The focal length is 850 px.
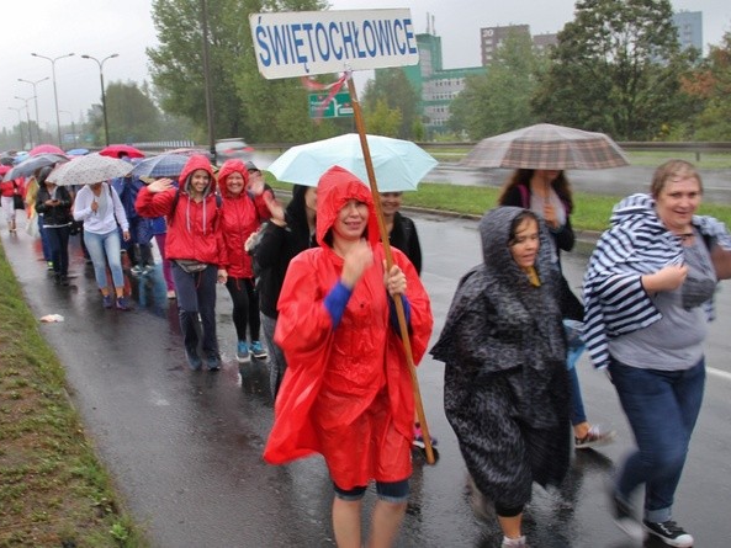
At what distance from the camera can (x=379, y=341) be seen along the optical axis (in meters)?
3.39

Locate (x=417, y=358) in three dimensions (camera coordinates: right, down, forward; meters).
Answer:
(0.21, 0.35, 3.53)

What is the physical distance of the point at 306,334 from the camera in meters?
3.18

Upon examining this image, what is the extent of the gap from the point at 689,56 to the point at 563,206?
39.1 meters

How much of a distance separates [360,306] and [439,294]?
21.4ft

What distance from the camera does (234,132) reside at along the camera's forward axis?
67502 millimetres

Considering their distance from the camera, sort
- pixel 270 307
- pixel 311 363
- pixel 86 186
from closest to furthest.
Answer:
pixel 311 363
pixel 270 307
pixel 86 186

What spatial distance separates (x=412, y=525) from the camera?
4.32 m

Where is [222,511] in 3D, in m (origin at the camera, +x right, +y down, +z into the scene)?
(-0.77, 1.27, 4.55)

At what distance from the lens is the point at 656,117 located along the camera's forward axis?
40.8 meters

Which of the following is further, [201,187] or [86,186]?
[86,186]

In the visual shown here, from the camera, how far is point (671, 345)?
3671 millimetres

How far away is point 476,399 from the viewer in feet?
12.2

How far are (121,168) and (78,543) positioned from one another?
6.51 metres

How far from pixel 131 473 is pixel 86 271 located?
8.53m

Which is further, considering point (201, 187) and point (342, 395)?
point (201, 187)

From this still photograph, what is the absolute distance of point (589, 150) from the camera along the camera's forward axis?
5.00 m

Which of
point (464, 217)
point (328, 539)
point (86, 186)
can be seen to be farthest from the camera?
point (464, 217)

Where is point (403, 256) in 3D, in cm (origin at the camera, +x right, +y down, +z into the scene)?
(17, -8, 371)

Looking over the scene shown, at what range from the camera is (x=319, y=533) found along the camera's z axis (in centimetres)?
425

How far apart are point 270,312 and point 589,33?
39.2 metres

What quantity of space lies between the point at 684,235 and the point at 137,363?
533cm

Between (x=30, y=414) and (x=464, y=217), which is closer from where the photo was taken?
(x=30, y=414)
